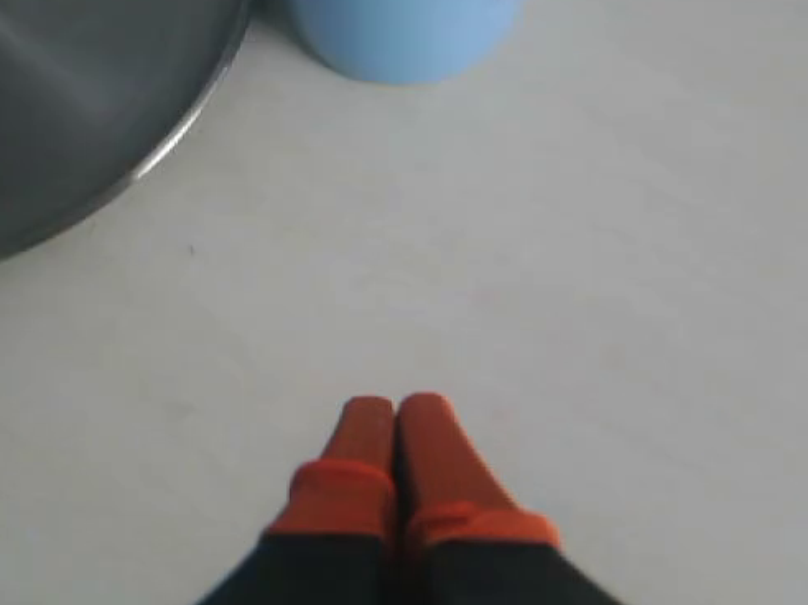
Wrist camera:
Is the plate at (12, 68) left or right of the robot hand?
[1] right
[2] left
2
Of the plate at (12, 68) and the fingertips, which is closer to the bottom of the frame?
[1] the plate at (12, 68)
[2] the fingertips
2
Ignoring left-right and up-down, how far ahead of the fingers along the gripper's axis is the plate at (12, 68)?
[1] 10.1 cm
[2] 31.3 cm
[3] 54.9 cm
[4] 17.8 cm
4
